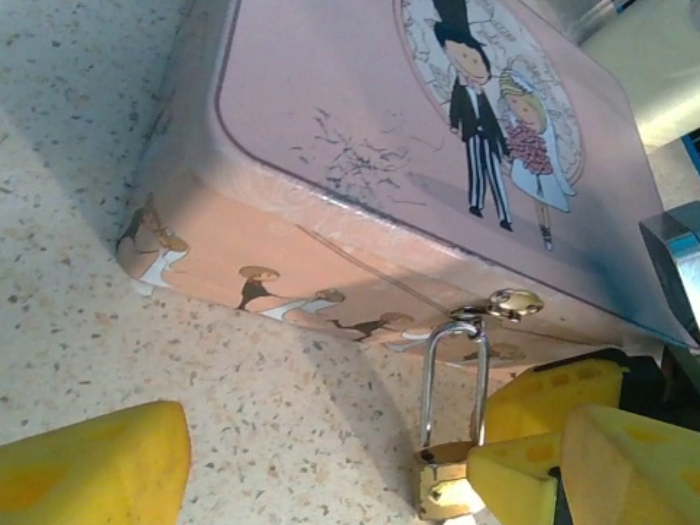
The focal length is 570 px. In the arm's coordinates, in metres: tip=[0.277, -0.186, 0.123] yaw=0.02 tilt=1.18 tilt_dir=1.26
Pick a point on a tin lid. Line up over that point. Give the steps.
Tin lid: at (389, 77)
Going straight down, the gripper lands at: (142, 506)
Offset right in the picture ≈ 0.026 m
Offset up in the picture ≈ 0.127 m
Picture right, in the arm's axes = (cos(yaw), sin(yaw)) = (cos(0.02), sin(0.02)) = (1.000, 0.020)
Picture up, in the arm's axes = (-sin(yaw), cos(yaw)) = (-0.020, 1.000)
Move = offset right × picture right + offset up × picture up = 0.026 × (1.000, 0.020) + 0.127 × (-0.020, 1.000) = (0.023, 0.128) m
Target = tip + move = (0.277, -0.186) + (0.023, 0.128) = (0.300, -0.058) m
Length of the move = √(0.023² + 0.128²) = 0.130 m
Lined up to begin with (within 0.02 m)? 0.130 ≥ 0.02, so no
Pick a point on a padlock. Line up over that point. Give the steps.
Padlock: at (447, 502)
Going straight down, the gripper lands at: (142, 506)
Offset right in the picture ≈ 0.111 m
Offset up in the picture ≈ 0.010 m
Picture right, in the arm's axes = (cos(yaw), sin(yaw)) = (cos(0.02), sin(0.02)) = (1.000, 0.020)
Picture up, in the arm's axes = (-sin(yaw), cos(yaw)) = (-0.020, 1.000)
Move = offset right × picture right + offset up × picture up = 0.111 × (1.000, 0.020) + 0.010 × (-0.020, 1.000) = (0.111, 0.012) m
Target = tip + move = (0.277, -0.186) + (0.111, 0.012) = (0.388, -0.174) m
Length of the move = √(0.111² + 0.012²) = 0.112 m
Lined up to begin with (within 0.02 m)? 0.112 ≥ 0.02, so no
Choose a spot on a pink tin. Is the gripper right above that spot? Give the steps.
Pink tin: at (383, 148)
Going straight down, the gripper lands at: (142, 506)
Offset right in the picture ≈ 0.024 m
Offset up in the picture ≈ 0.095 m
Picture right, in the arm's axes = (cos(yaw), sin(yaw)) = (cos(0.02), sin(0.02)) = (1.000, 0.020)
Picture up, in the arm's axes = (-sin(yaw), cos(yaw)) = (-0.020, 1.000)
Move = offset right × picture right + offset up × picture up = 0.024 × (1.000, 0.020) + 0.095 × (-0.020, 1.000) = (0.022, 0.095) m
Target = tip + move = (0.277, -0.186) + (0.022, 0.095) = (0.299, -0.091) m
Length of the move = √(0.022² + 0.095²) = 0.098 m
Lined up (within 0.02 m)? 0.098 ≥ 0.02, so no
